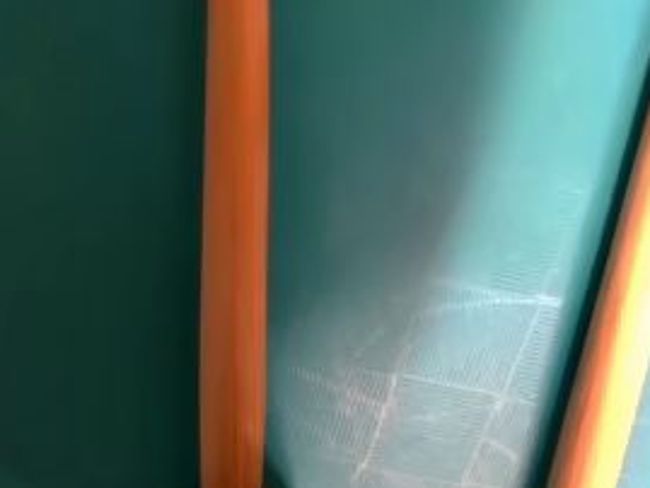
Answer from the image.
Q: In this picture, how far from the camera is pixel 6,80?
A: 0.075 m
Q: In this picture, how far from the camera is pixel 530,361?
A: 0.089 m
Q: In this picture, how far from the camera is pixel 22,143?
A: 0.077 m
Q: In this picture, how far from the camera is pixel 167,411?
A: 0.089 m
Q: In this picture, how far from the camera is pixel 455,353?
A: 0.088 m
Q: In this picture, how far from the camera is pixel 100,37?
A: 0.075 m
